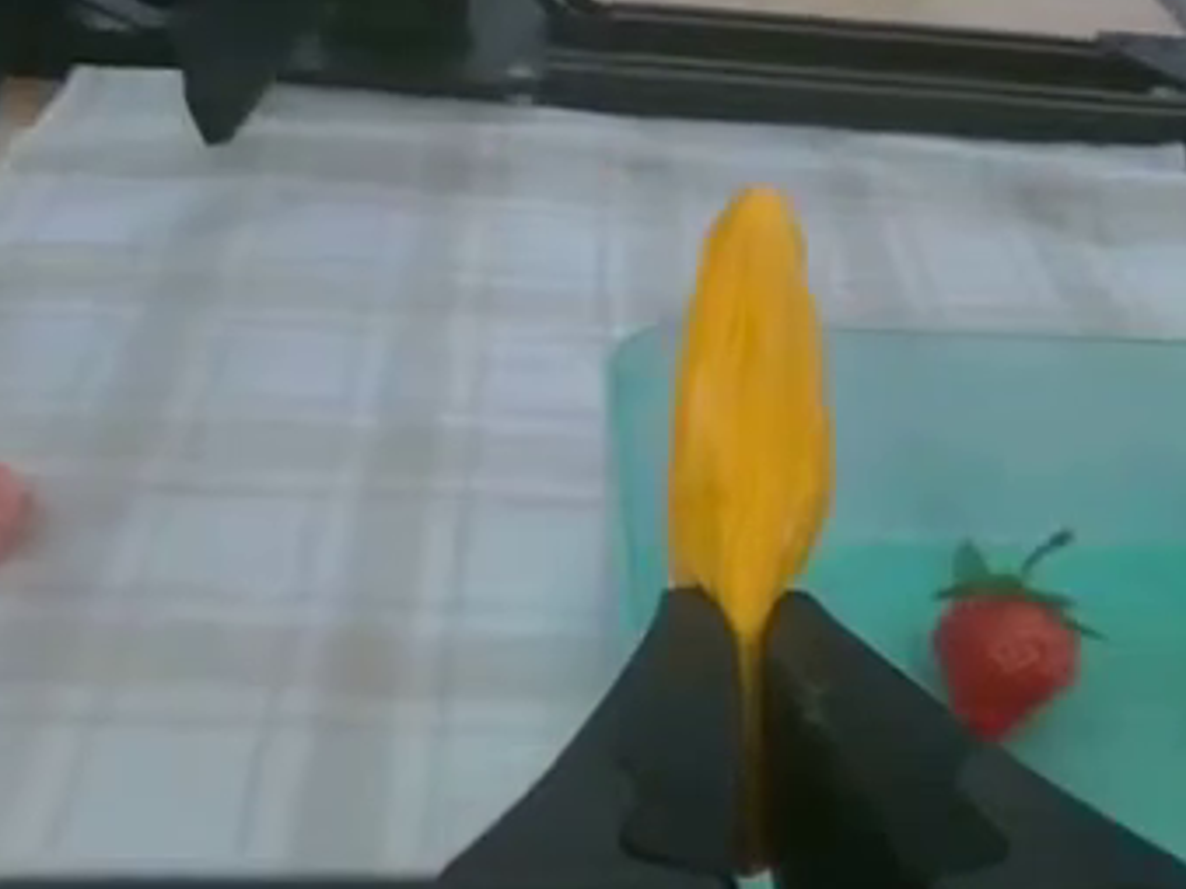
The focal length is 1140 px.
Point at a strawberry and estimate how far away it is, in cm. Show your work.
Pixel: (1005, 638)
Edges: (934, 645), (1087, 628)
Apparent size = √((1087 − 934)² + (645 − 628)²) = 154 px
Real size ≈ 3.5 cm
Distance = focal length × real size / apparent size = 1140 × 3.5 / 154 = 25.9 cm
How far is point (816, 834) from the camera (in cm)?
7.5
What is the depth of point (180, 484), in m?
0.313
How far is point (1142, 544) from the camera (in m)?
0.325
